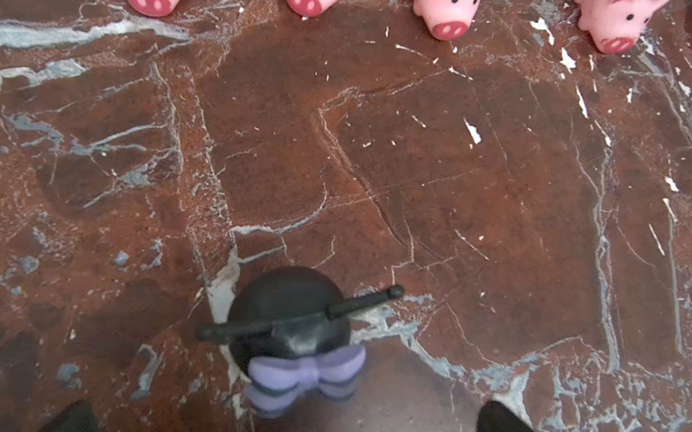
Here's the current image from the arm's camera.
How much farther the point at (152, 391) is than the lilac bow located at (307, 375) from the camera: twenty-nine millimetres.
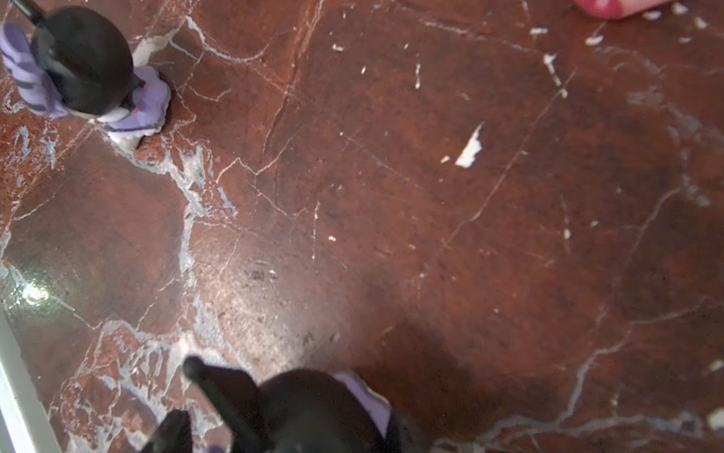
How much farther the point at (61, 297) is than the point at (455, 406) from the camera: twenty-seven millimetres.
